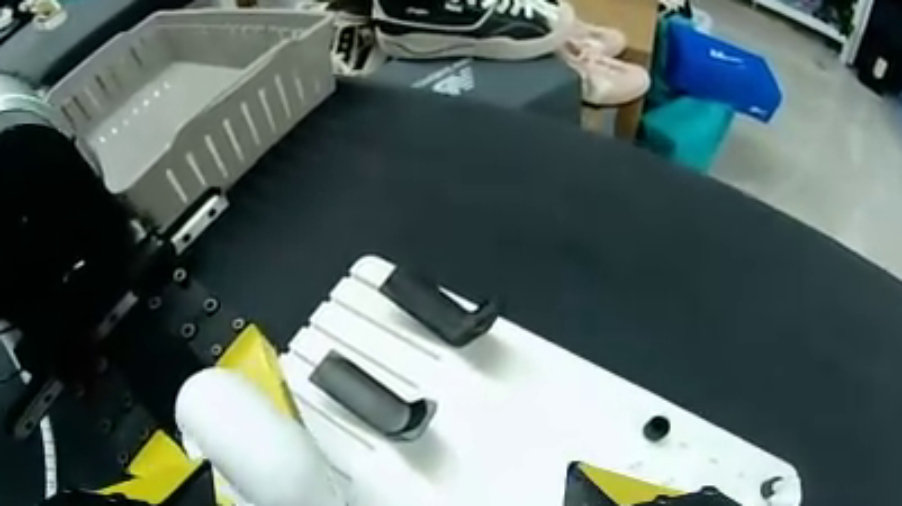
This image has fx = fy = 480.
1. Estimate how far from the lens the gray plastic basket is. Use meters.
0.48 m.
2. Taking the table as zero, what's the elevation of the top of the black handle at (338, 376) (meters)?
0.04 m.
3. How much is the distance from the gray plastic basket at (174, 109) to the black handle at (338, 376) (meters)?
0.43 m.
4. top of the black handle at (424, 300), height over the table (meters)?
0.04 m.
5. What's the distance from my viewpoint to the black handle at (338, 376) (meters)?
0.23 m.
